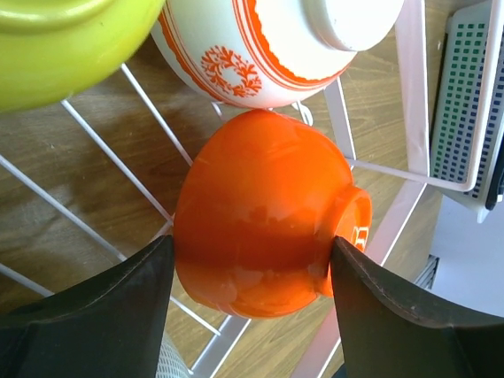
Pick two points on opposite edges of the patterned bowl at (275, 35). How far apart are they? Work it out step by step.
True span ~ 8.2 cm
Edges: (157, 45), (373, 45)
Apparent span = 373 - 157 = 216 px
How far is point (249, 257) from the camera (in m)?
0.131
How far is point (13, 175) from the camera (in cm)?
14.8
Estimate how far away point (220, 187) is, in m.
0.135
